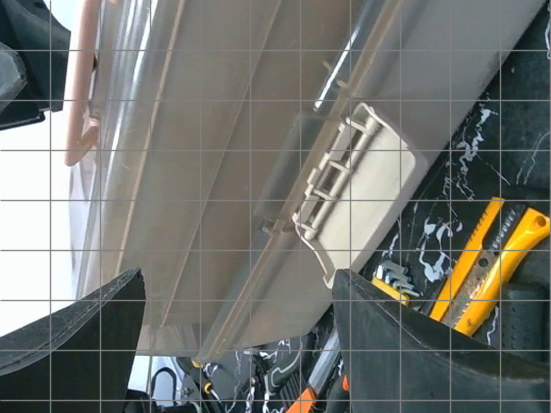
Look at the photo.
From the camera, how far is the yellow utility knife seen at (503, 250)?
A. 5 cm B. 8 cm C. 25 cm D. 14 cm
C
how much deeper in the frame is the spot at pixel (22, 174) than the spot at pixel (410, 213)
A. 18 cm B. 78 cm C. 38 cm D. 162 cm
C
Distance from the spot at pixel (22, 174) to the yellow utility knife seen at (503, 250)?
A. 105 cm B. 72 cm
B
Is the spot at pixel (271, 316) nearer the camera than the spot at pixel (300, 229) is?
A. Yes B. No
B
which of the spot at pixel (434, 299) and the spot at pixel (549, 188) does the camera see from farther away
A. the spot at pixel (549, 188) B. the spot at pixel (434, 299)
B
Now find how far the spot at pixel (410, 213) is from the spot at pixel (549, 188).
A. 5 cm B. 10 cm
B
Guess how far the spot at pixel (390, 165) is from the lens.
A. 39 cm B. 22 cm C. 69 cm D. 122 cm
B
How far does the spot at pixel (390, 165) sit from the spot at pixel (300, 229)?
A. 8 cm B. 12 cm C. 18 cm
A
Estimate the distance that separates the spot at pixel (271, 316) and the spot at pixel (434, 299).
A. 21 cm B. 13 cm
B
